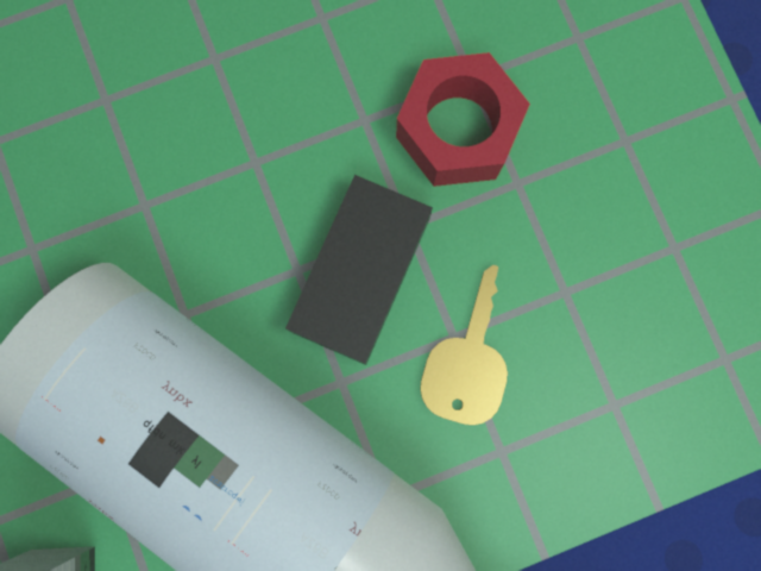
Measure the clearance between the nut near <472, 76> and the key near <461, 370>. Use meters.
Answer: 0.030 meters
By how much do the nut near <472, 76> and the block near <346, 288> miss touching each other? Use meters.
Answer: 0.011 meters
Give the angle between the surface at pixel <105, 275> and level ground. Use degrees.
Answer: 65°
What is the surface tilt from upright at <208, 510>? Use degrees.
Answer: 79°
